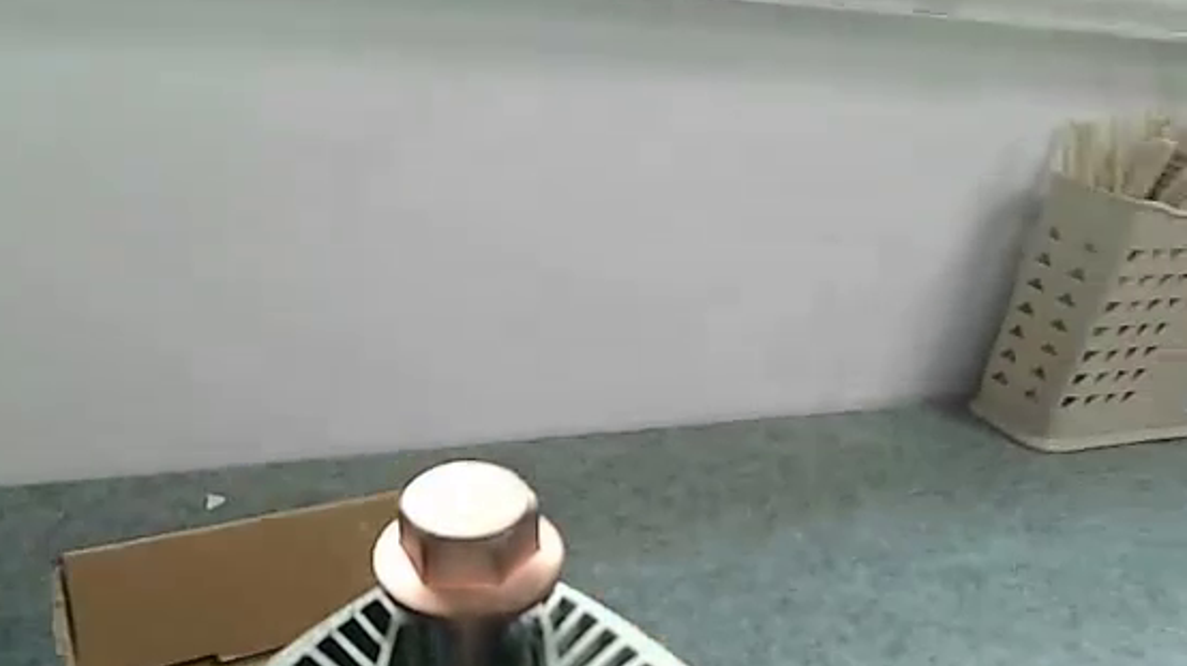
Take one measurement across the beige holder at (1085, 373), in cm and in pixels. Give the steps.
True size ≈ 15.9 cm
Edges: (1068, 450), (1150, 202)
Size in the image = √((1150 − 1068)² + (450 − 202)²) = 261 px
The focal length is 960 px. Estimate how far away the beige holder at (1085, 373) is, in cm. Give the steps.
Depth = focal length × true size / size in the image = 960 × 15.9 / 261 = 58.5 cm
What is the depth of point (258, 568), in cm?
37.1
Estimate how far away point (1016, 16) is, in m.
0.512
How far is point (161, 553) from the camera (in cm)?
35.4
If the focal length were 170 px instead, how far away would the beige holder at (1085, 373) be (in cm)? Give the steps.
Depth = focal length × true size / size in the image = 170 × 15.9 / 261 = 10.4 cm
